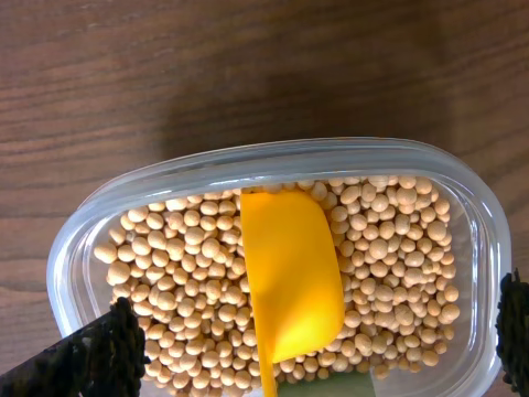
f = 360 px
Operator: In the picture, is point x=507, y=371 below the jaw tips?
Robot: yes
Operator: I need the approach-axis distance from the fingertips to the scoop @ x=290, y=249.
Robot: 0.039 m
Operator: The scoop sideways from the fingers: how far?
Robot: left: 0.006 m
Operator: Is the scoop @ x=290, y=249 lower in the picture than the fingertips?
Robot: no
